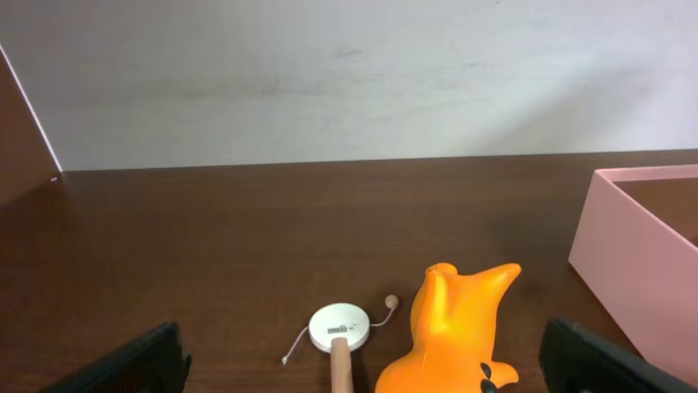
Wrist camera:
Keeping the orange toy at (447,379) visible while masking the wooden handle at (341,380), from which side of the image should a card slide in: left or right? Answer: left
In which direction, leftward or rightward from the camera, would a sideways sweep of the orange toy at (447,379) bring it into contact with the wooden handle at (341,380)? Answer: leftward
